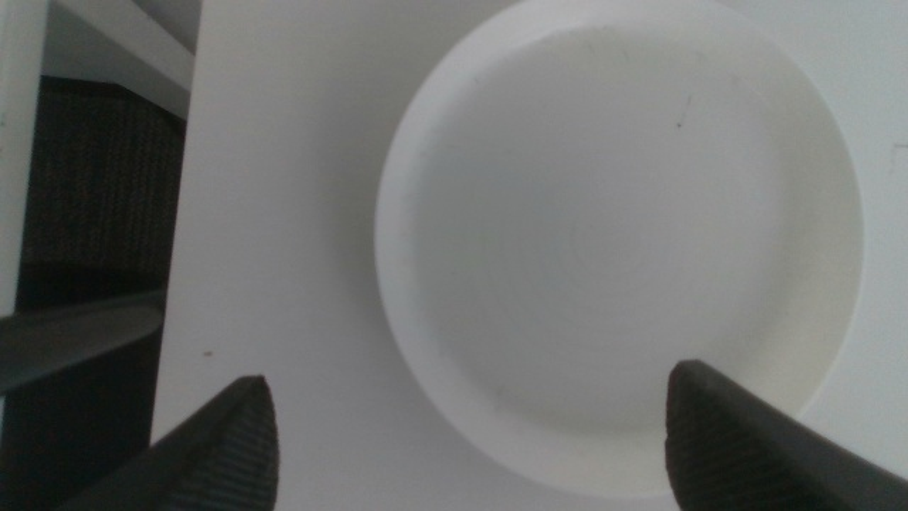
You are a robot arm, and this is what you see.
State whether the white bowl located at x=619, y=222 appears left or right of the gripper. Right.
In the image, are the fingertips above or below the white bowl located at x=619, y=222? Below.
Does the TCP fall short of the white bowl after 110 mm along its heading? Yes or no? Yes.
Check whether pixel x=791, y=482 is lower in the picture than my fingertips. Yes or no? Yes.
